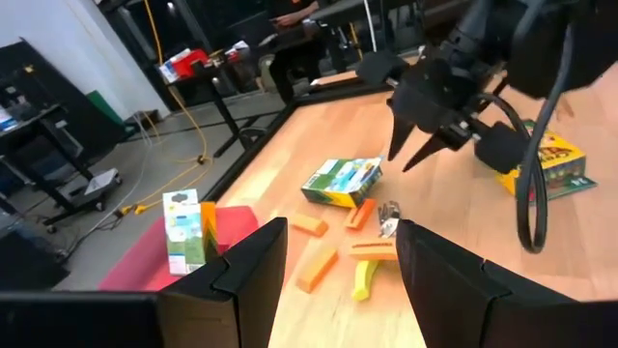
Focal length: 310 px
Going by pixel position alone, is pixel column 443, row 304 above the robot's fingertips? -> No.
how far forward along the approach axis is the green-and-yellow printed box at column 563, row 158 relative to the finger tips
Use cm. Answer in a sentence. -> The green-and-yellow printed box at column 563, row 158 lies ahead of the gripper tips, along the gripper axis, by 21.9 centimeters.
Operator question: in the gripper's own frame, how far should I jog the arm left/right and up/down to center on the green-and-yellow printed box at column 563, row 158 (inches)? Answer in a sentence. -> To line the gripper up with the green-and-yellow printed box at column 563, row 158 in its own frame, it should move 10.0 inches to the right and 1.5 inches down.
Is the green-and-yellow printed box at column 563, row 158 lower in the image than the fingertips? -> No.
